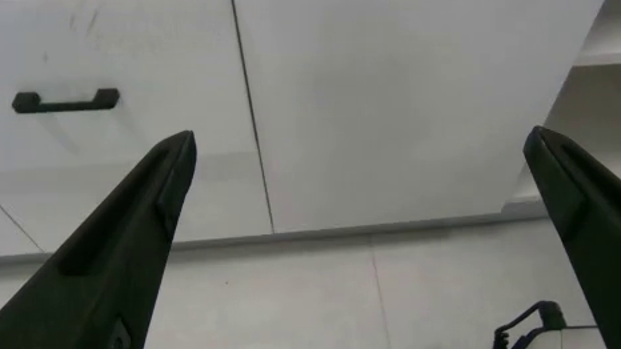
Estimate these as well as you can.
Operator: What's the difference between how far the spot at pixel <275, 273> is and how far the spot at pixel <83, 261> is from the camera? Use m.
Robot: roughly 0.677 m
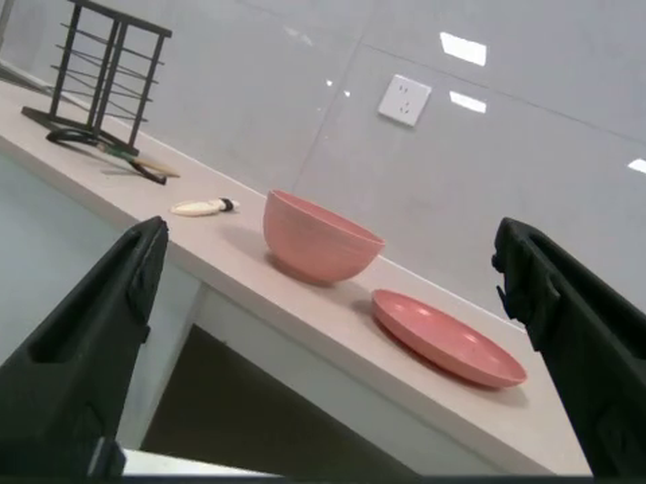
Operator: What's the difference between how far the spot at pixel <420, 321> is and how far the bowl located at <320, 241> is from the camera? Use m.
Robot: roughly 0.078 m
